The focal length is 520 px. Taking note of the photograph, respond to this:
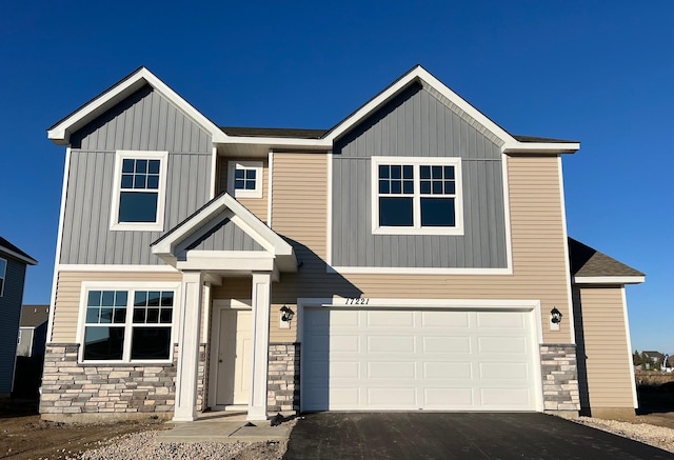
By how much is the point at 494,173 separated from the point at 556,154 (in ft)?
5.07

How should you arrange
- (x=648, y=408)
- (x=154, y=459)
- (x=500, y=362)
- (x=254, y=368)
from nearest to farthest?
(x=154, y=459), (x=254, y=368), (x=500, y=362), (x=648, y=408)

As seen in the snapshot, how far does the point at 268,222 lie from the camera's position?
1138cm

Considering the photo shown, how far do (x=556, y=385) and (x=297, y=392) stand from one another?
5.35m

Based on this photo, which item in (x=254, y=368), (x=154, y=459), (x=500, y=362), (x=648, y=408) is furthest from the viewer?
(x=648, y=408)

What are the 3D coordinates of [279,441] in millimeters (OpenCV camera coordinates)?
(-876, 3231, 7980)

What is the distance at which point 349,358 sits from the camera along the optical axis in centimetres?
1092

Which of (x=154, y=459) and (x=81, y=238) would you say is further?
(x=81, y=238)

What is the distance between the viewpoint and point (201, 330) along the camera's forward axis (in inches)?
423

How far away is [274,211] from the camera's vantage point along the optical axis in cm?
1142

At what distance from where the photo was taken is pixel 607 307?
11648 millimetres

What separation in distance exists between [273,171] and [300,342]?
381 centimetres

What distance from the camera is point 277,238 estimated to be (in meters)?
9.50

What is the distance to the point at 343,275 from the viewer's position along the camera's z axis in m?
11.2

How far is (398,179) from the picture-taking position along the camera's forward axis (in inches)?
460

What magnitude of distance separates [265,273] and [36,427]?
518 cm

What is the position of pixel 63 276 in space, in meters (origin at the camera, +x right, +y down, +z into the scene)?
(-5.70, 0.97, 10.90)

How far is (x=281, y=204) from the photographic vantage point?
37.6ft

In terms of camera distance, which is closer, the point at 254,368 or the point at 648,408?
the point at 254,368

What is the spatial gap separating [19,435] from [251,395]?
13.2ft

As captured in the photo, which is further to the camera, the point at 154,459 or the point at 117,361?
the point at 117,361

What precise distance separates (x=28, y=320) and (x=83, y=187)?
89.7 ft

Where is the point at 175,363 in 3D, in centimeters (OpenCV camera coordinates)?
(-329, 272, 1063)
